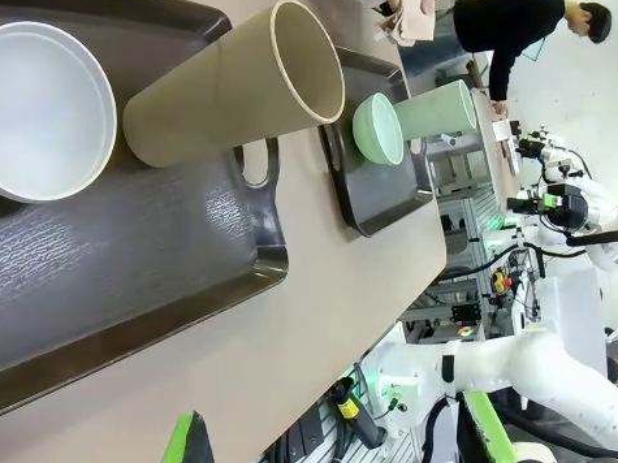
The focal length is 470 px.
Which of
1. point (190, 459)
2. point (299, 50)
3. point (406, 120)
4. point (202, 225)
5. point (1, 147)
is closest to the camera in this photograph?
point (190, 459)

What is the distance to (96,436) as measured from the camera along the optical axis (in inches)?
12.20

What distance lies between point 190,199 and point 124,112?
0.115m

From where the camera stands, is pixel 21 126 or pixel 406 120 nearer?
pixel 21 126

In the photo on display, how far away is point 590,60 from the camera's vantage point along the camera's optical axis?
443.7cm

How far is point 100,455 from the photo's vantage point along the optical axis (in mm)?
308

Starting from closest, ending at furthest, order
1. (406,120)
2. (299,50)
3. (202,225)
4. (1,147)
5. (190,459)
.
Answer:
(190,459)
(1,147)
(299,50)
(202,225)
(406,120)

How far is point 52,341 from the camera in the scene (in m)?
0.289

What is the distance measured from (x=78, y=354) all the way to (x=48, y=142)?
0.494ft

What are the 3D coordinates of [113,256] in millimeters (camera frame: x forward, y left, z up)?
(358, 157, -20)

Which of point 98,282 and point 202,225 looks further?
point 202,225

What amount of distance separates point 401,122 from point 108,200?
58.6 cm

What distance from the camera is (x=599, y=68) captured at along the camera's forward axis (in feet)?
14.427

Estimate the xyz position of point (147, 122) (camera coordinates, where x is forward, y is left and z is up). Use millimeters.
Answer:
(362, 131, 89)

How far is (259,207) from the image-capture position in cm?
54.2

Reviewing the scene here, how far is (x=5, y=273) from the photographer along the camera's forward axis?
0.870ft

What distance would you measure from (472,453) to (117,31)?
1.411ft

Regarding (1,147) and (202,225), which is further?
(202,225)

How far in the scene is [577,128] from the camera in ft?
15.437

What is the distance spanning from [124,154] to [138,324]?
145mm

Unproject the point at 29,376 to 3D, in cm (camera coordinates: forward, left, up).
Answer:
(26.2, 18.3, -9.4)

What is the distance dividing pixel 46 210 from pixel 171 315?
0.144m

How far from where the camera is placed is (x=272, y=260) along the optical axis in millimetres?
540
